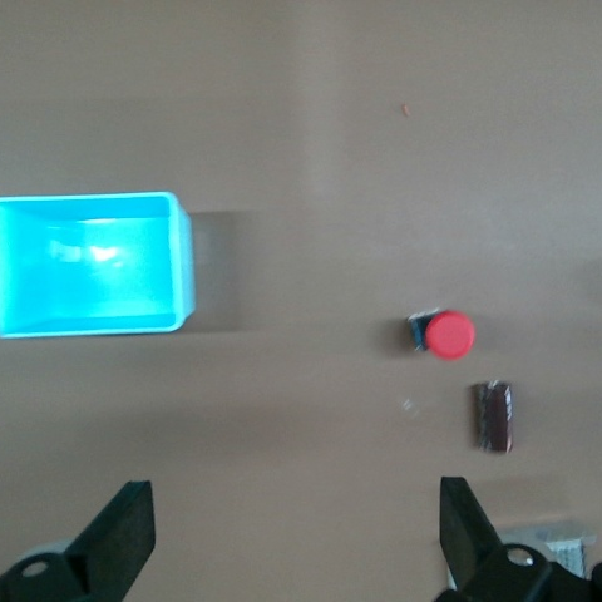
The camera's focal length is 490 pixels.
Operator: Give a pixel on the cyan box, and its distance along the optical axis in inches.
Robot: (83, 265), 17.4 inches
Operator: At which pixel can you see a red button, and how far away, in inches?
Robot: (448, 334), 15.0 inches
